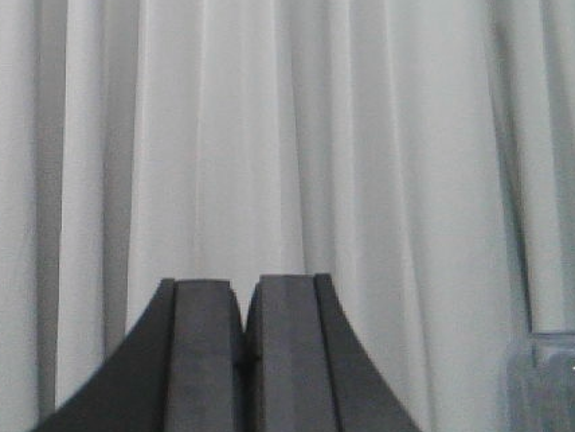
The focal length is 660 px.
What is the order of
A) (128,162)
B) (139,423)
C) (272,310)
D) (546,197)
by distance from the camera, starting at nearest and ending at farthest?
1. (139,423)
2. (272,310)
3. (128,162)
4. (546,197)

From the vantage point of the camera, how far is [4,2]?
2.667 feet

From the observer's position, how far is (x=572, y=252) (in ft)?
2.957

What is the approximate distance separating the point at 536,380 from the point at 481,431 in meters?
0.107

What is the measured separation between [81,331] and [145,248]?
113 millimetres

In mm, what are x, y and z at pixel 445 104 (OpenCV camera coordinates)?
(202, -144, 862)

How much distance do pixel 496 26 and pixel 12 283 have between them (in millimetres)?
679

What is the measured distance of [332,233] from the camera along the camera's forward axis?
2.708ft

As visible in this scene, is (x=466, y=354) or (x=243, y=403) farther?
(x=466, y=354)

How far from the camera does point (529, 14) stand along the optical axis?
34.19 inches

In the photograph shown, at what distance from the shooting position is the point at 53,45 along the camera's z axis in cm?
83.4

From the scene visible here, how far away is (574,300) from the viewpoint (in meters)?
0.890

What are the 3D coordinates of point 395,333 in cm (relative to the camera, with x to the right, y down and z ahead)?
(12.9, 14.0, 83.3)

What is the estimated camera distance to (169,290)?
0.346 feet

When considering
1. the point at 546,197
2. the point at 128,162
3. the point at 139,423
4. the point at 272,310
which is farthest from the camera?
the point at 546,197

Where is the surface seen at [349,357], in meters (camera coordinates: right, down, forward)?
(0.008, 0.018, 0.091)

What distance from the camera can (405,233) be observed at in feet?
2.813

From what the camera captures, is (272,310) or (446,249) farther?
(446,249)

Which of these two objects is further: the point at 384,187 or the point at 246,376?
the point at 384,187

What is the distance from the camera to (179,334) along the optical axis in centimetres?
9.3

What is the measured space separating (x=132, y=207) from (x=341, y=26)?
0.358 m

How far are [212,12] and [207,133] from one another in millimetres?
165

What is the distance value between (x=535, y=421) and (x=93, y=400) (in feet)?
2.513
